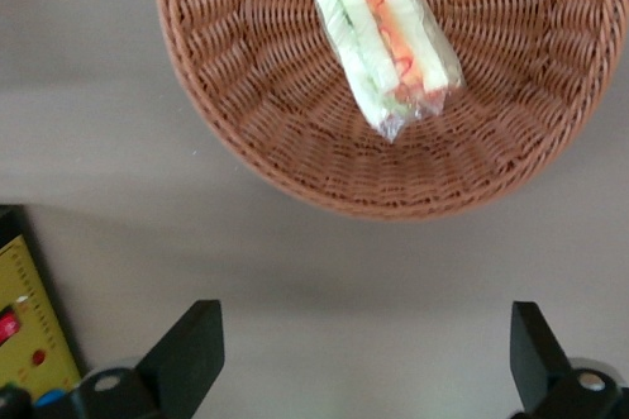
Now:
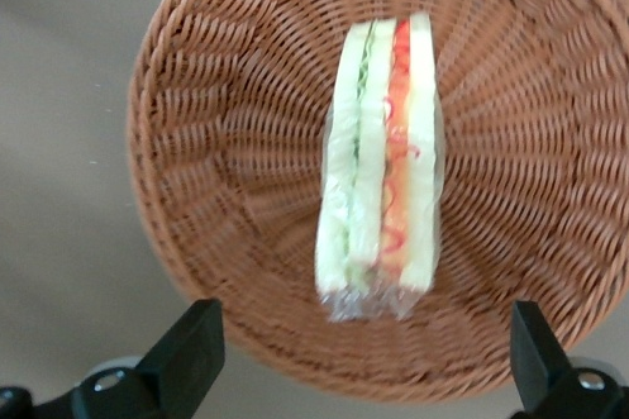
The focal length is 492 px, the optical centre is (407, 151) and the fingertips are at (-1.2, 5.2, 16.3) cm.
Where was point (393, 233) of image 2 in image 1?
[402, 60]
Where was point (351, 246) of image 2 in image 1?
[377, 85]
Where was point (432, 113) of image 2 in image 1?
out of view
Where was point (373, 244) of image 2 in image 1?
[392, 74]
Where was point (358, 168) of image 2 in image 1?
[355, 30]
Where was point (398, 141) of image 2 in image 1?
out of view
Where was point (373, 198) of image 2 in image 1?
[376, 43]
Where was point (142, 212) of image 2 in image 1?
[244, 159]
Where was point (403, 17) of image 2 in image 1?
out of view
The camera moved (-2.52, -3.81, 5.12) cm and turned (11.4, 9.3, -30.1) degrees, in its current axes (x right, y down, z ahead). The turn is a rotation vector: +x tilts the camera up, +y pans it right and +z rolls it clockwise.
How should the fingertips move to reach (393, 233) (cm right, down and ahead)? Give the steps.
Match in image 1: (402, 60)
Lens distortion: small
Without the rotation = (402, 60) rotated by (-11.4, -9.3, 30.1) degrees = (347, 143)
Disparity in y = 143 - 233 = -90 px
Pixels from centre = 143 - 151 = -8 px
Depth = (focal length · move down - pixels from centre · move ahead) / disparity = (492 · (-3.81) - (-8) · 5.12) / (-90) = (-1874.52 - (-40.96)) / (-90) = -1833.56 / (-90) = 20.4 cm
Right of the camera = (x - centre x) · depth / focal length = (393 - 407) · 20.4 / 492 = -0.6 cm
Down from the camera = (y - centre y) · depth / focal length = (233 - 151) · 20.4 / 492 = 3.4 cm
From the fingertips = (right, down, depth) - fingertips = (-0.6, 3.4, 20.4) - (-1.2, 5.2, 16.3) = (0.6, -1.8, 4.1) cm
Between the fingers? no
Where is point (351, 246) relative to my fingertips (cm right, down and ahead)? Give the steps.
Match in image 1: (377, 85)
Lens distortion: small
Without the rotation = (377, 85) rotated by (-11.4, -9.3, 30.1) degrees = (312, 152)
Disparity in y = 152 - 246 = -94 px
Pixels from centre = 152 - 151 = 1 px
Depth = (focal length · move down - pixels from centre · move ahead) / disparity = (492 · (-3.81) - 1 · 5.12) / (-94) = (-1874.52 - 5.12) / (-94) = -1879.64 / (-94) = 20.0 cm
Right of the camera = (x - centre x) · depth / focal length = (351 - 407) · 20.0 / 492 = -2.3 cm
Down from the camera = (y - centre y) · depth / focal length = (246 - 151) · 20.0 / 492 = 3.9 cm
From the fingertips = (right, down, depth) - fingertips = (-2.3, 3.9, 20.0) - (-1.2, 5.2, 16.3) = (-1.1, -1.3, 3.7) cm
Between the fingers? no
